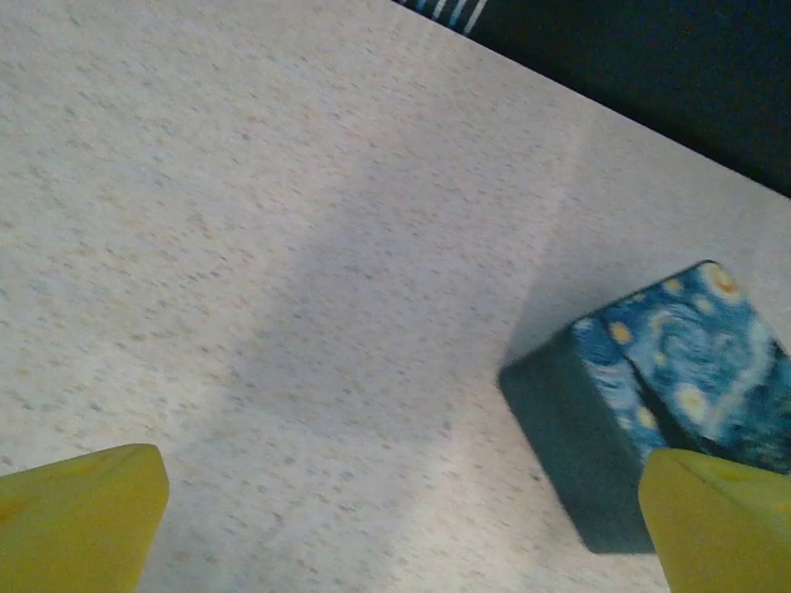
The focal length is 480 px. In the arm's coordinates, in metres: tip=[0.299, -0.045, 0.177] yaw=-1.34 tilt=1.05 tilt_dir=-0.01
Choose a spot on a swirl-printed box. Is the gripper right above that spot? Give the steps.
Swirl-printed box: pixel (676, 365)
Where the gripper would land: (266, 532)
Error right in the picture ≈ 0.207 m
Error up in the picture ≈ 0.089 m
Picture right, in the arm's axes = (cos(yaw), sin(yaw)) = (cos(-1.34), sin(-1.34)) = (0.229, -0.973)
Picture up, in the arm's axes = (-sin(yaw), cos(yaw)) = (0.973, 0.229)
Move = error right * picture right + error up * picture up = 0.207 * (0.229, -0.973) + 0.089 * (0.973, 0.229) = (0.134, -0.181) m
Goal = tip + move = (0.299, -0.045) + (0.134, -0.181) = (0.433, -0.226) m
Distance to move = sqrt(0.134^2 + (-0.181)^2) = 0.225 m
Lined up (within 0.02 m)? 0.225 >= 0.02, so no
